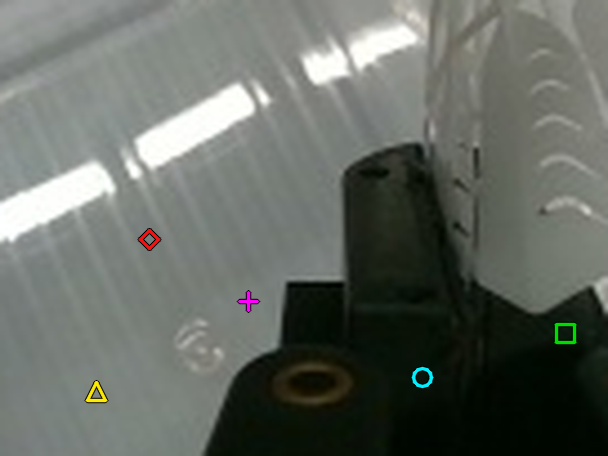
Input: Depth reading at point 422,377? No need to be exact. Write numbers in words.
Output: eight centimetres
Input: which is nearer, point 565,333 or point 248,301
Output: point 565,333
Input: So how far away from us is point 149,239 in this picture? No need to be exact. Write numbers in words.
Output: twenty-eight centimetres
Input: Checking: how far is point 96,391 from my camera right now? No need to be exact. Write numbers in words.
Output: twenty-seven centimetres
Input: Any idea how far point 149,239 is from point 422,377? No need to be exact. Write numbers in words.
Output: twenty centimetres
